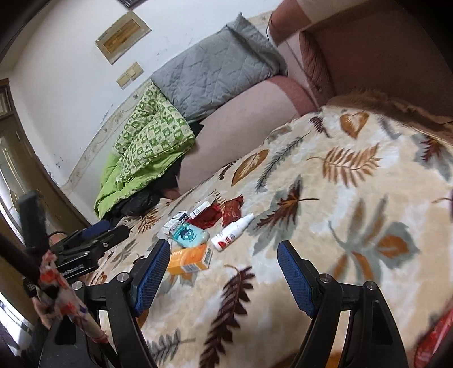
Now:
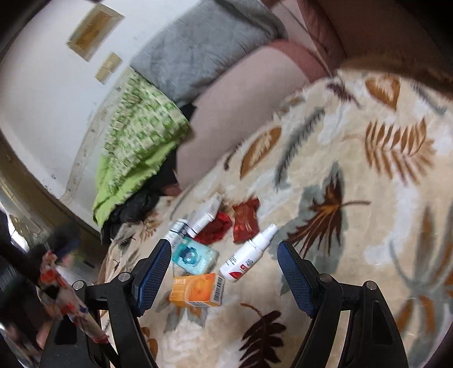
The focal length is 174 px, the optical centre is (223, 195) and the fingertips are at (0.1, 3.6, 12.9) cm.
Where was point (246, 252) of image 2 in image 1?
[231, 229]
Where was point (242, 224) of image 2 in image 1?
[229, 211]
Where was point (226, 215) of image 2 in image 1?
[218, 207]
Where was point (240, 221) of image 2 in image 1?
[228, 210]
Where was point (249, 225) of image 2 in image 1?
[234, 213]
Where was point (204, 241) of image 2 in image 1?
[199, 226]
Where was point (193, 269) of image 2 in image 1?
[189, 244]
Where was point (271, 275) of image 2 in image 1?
[247, 244]
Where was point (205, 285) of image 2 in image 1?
[198, 252]
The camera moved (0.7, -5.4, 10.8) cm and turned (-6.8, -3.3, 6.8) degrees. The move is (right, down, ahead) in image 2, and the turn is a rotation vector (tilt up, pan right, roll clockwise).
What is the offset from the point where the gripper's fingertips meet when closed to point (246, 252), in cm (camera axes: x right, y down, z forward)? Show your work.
Same point in image 1: (231, 229)
Lens distortion: small
Corrected for the turn = (231, 229) rotated by (6.8, 3.3, -6.8) degrees = (244, 206)
Shift in y = 206 - 252 = -46 px
Pixels from centre = 206 - 195 = 11 px
Depth = (focal length × move down - pixels from centre × move ahead) / shift = (174 × (-5.4) - 11 × 10.8) / (-46) = (-939.6 - 118.8) / (-46) = -1058.4 / (-46) = 23.0 cm
Right of the camera ≈ 3.2 cm
Down from the camera ≈ 7.8 cm
Offset = (right, down, depth) - fingertips = (3.2, 7.8, 23.0) - (0.1, 3.6, 12.9) = (3.1, 4.2, 10.1) cm
If I closed now, would that point be between the fingertips? no
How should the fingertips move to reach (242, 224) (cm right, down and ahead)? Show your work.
Same point in image 1: (229, 211)
Lens distortion: small
Corrected for the turn = (229, 211) rotated by (6.8, 3.3, -6.8) degrees = (240, 189)
Shift in y = 189 - 224 = -35 px
Pixels from centre = 189 - 195 = -6 px
Depth = (focal length × move down - pixels from centre × move ahead) / shift = (174 × (-5.4) - (-6) × 10.8) / (-35) = (-939.6 - (-64.8)) / (-35) = -874.8 / (-35) = 25.0 cm
Right of the camera = (x - centre x) × depth / focal length = (242 - 223) × 25.0 / 174 = 2.7 cm
Down from the camera = (y - centre y) × depth / focal length = (224 - 195) × 25.0 / 174 = 4.2 cm
Offset = (right, down, depth) - fingertips = (2.7, 4.2, 25.0) - (0.1, 3.6, 12.9) = (2.6, 0.6, 12.1) cm
If I closed now, would that point be between the fingertips? no
